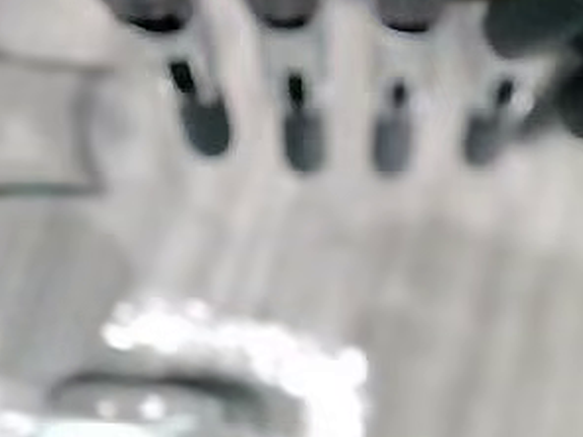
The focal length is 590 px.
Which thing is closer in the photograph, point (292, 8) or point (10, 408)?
point (292, 8)

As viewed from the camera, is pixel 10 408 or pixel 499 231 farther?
pixel 499 231

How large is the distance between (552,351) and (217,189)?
43.4 centimetres

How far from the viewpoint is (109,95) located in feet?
2.018

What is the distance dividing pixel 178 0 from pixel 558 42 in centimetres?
6.6

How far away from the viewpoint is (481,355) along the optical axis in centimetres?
66.4

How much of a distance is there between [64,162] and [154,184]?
0.085 m

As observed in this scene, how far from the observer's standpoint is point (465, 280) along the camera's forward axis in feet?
2.207

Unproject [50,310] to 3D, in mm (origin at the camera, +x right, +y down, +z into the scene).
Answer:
(-224, 87, 566)

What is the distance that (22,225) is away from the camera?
0.575 m

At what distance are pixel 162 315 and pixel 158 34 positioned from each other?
0.498 meters

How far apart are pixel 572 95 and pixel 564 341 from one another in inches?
27.57

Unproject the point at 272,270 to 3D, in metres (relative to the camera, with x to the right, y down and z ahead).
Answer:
(-0.018, 0.055, 0.621)

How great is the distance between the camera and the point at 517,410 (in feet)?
2.185

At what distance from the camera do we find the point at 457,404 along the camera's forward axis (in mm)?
649

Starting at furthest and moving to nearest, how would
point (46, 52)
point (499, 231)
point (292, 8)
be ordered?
point (499, 231)
point (46, 52)
point (292, 8)

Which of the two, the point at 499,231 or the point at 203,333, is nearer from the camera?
the point at 203,333

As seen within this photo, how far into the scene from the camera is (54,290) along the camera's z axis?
57.1 cm

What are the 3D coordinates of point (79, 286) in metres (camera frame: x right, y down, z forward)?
(-0.200, 0.066, 0.576)

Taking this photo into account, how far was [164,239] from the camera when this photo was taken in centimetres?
60.3

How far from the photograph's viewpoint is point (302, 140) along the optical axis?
16.7 centimetres

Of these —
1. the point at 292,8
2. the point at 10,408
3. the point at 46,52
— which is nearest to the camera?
the point at 292,8

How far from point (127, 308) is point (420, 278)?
1.030ft
